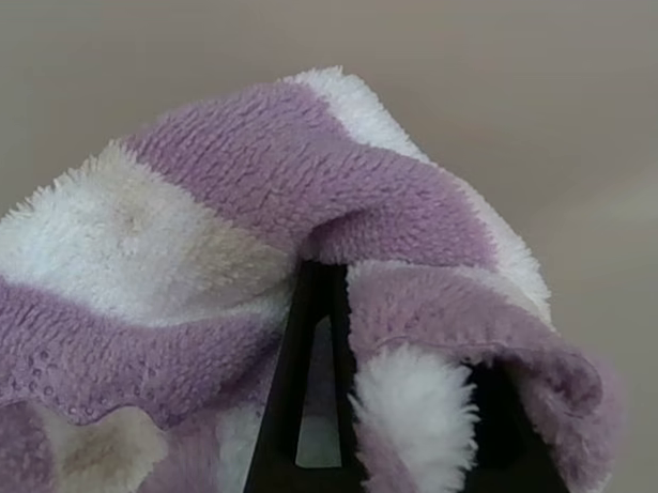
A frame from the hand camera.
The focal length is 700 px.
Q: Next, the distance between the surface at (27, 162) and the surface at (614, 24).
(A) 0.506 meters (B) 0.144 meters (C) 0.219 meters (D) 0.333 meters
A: (B)
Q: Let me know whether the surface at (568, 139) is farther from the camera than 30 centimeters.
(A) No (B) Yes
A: (A)
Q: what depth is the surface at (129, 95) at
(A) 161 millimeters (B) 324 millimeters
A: (A)
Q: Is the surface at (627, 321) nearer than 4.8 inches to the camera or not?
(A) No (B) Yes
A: (A)
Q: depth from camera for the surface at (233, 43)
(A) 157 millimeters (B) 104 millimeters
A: (A)
